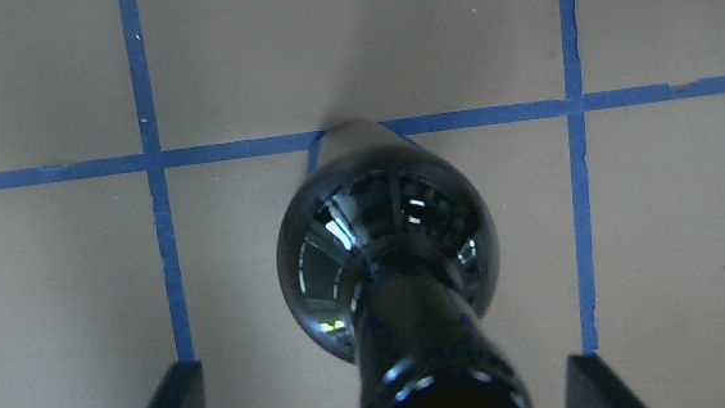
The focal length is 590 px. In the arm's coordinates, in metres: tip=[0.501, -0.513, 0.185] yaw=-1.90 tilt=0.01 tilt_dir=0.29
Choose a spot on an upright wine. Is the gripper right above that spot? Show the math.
Upright wine: at (384, 243)
Where the gripper would land: (360, 225)
Error right in the image ≈ 0.003 m
Error up in the image ≈ 0.033 m (measured in the arm's xy plane; from this camera angle, the point appears below the landing spot)
Image right, in the arm's axes = (cos(yaw), sin(yaw)) = (cos(-1.90), sin(-1.90)) = (-0.323, -0.946)
Image up, in the arm's axes = (-sin(yaw), cos(yaw)) = (0.946, -0.323)
Move = error right · image right + error up · image up = 0.003 · (-0.323, -0.946) + 0.033 · (0.946, -0.323) = (0.030, -0.013) m
Goal = tip + move = (0.501, -0.513) + (0.030, -0.013) = (0.531, -0.526) m
Length of the move = √(0.030² + (-0.013)²) = 0.033 m
Lined up (within 0.02 m)? 0.033 ≥ 0.02, so no
